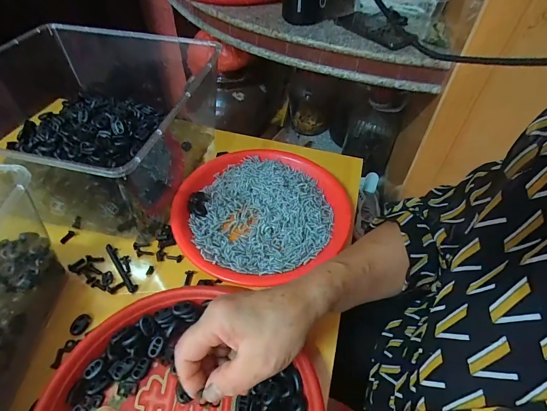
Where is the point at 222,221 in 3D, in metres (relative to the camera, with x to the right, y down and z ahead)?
(-0.068, 0.022, 0.435)

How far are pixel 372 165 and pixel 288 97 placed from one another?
416 millimetres

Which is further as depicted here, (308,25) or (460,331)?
(308,25)

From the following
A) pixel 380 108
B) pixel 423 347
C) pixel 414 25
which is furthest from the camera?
pixel 380 108

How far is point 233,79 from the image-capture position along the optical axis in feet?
3.368

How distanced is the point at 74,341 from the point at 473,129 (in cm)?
78.3

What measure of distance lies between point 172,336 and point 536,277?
0.306 m

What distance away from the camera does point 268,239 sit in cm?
41.6

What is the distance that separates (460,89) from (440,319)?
537 millimetres

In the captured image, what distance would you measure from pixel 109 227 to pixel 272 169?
0.232 m

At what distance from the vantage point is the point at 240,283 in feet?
1.180

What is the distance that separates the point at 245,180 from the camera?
0.467 m

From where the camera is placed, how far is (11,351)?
12.62 inches

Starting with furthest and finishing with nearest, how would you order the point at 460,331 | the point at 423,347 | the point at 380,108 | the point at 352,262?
the point at 380,108 → the point at 352,262 → the point at 423,347 → the point at 460,331

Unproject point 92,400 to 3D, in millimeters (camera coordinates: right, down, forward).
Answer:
(-165, 177, 297)

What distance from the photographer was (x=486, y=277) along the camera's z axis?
0.710ft

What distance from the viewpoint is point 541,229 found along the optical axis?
0.204 metres

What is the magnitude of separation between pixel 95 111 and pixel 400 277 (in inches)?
19.08

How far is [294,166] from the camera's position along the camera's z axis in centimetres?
50.3

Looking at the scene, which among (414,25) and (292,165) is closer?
(292,165)

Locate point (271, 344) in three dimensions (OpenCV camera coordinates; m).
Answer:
(-0.002, 0.096, 0.225)

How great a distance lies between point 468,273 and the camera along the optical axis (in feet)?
0.770
